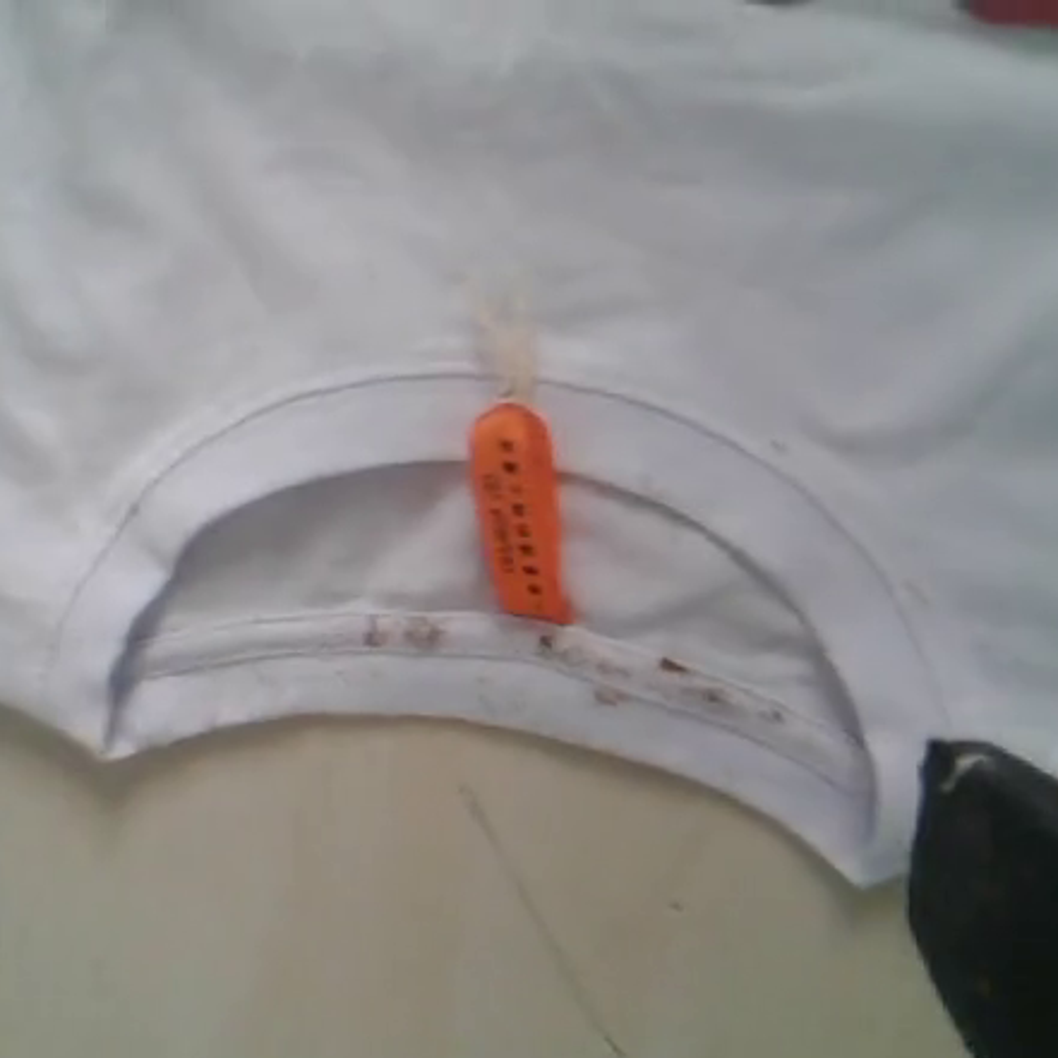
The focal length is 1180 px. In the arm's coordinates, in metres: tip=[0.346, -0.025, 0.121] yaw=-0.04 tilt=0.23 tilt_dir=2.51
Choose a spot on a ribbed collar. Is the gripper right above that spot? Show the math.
Ribbed collar: pixel (485, 682)
Where the gripper would land: (561, 532)
Offset right in the image ≈ -0.017 m
Offset up in the image ≈ -0.038 m
Image right, in the arm's axes = (cos(yaw), sin(yaw)) = (cos(-0.04), sin(-0.04)) = (0.999, -0.040)
Image up, in the arm's axes = (-sin(yaw), cos(yaw)) = (0.040, 0.999)
Move = offset right * image right + offset up * image up = -0.017 * (0.999, -0.040) + (-0.038) * (0.040, 0.999) = (-0.019, -0.037) m
Target = tip + move = (0.346, -0.025) + (-0.019, -0.037) = (0.327, -0.062) m
Length of the move = sqrt((-0.019)^2 + (-0.037)^2) = 0.042 m
Lined up (within 0.02 m)? 0.042 >= 0.02, so no
